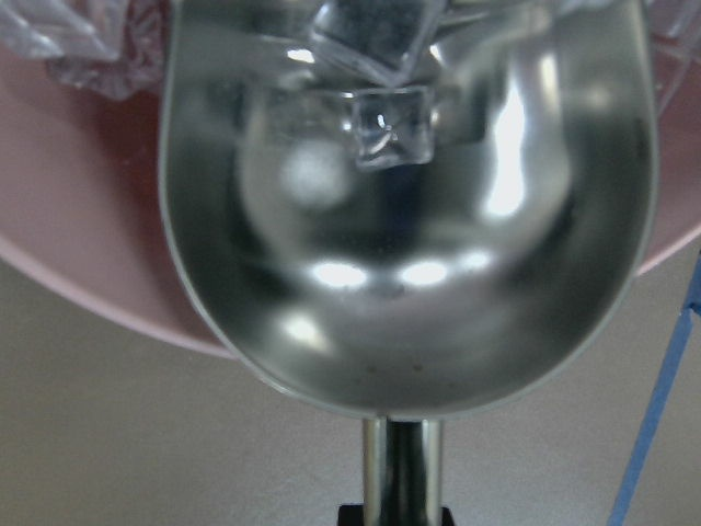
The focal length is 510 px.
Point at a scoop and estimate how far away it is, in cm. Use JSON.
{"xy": [404, 219], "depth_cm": 12.1}
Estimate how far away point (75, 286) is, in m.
0.10
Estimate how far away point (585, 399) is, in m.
0.26
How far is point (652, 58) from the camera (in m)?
0.11
